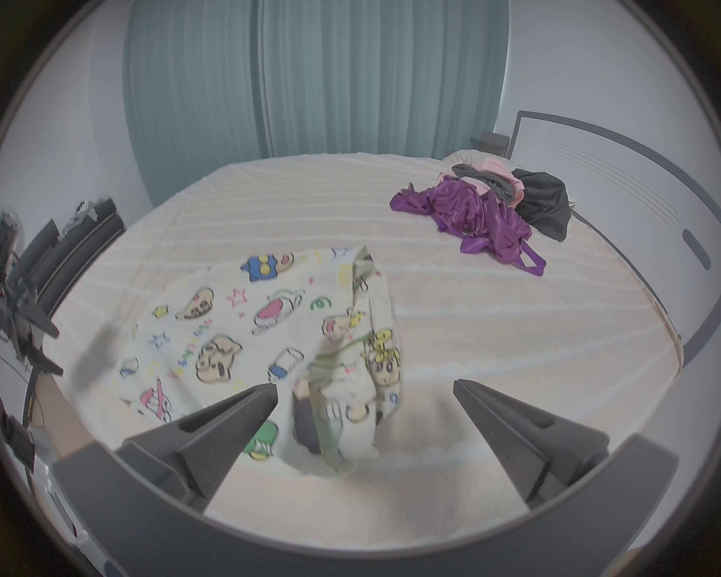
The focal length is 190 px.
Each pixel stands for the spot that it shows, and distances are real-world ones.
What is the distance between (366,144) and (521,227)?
4.411 ft

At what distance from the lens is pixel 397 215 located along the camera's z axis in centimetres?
40.3

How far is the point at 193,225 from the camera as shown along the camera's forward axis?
40.1 cm

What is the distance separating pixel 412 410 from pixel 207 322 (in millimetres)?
219

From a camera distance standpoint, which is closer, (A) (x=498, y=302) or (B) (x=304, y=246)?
(A) (x=498, y=302)

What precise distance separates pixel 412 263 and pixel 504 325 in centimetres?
15.4

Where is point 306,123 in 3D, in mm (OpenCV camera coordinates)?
(-375, -1179, 1095)

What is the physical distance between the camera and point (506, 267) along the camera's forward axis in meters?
0.289

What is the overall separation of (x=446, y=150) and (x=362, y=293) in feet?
5.591

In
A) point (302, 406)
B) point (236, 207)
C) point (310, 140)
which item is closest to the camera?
point (302, 406)

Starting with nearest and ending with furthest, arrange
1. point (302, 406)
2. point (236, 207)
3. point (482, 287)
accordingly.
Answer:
point (302, 406), point (482, 287), point (236, 207)

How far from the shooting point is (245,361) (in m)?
0.147

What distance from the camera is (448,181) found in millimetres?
356

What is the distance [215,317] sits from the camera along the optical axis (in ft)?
0.584

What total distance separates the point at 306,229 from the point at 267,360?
268 millimetres

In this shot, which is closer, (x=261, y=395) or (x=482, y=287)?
(x=261, y=395)

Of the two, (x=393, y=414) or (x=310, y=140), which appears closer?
(x=393, y=414)

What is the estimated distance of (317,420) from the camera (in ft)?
0.400

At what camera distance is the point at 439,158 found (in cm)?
131.9

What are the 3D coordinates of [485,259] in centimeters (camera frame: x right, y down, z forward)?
(21.9, -5.1, 30.0)

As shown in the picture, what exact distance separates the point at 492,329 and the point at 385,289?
5.56 inches

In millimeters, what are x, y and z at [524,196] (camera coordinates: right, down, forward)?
(436, -246, 389)

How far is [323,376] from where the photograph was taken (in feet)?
0.482
